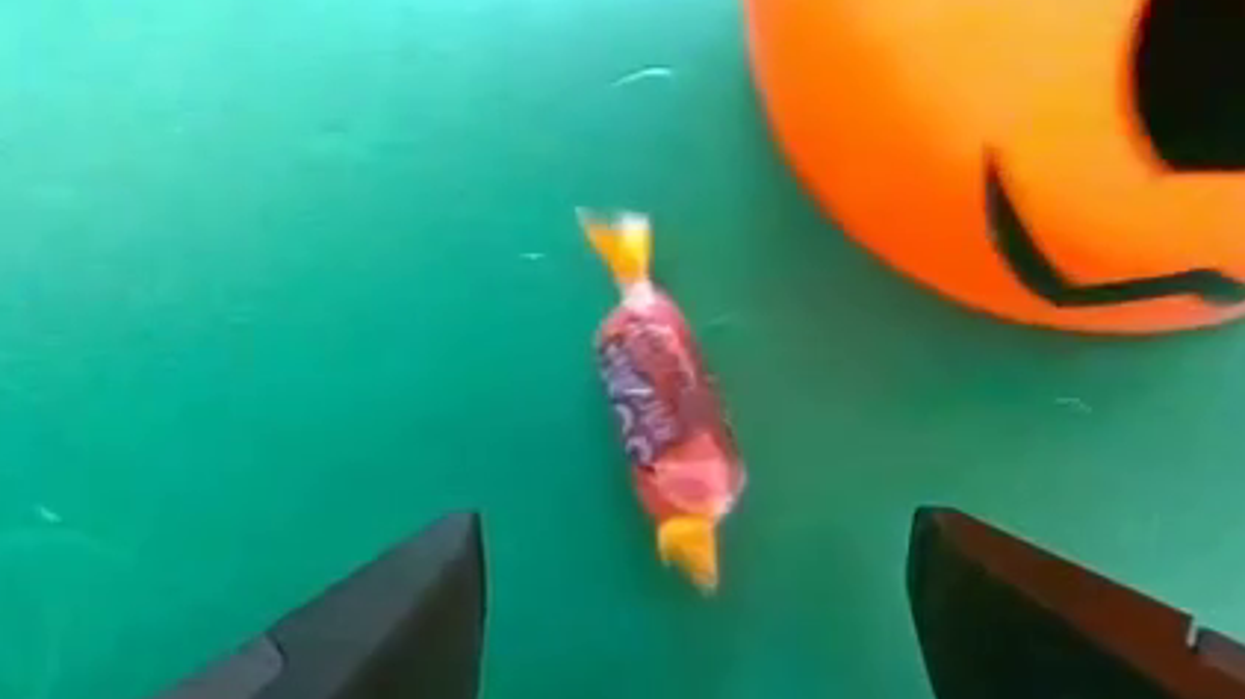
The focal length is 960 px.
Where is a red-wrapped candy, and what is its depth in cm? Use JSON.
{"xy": [662, 408], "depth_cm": 13.8}
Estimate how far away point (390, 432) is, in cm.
15.1
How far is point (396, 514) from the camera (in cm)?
14.6
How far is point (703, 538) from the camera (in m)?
0.132
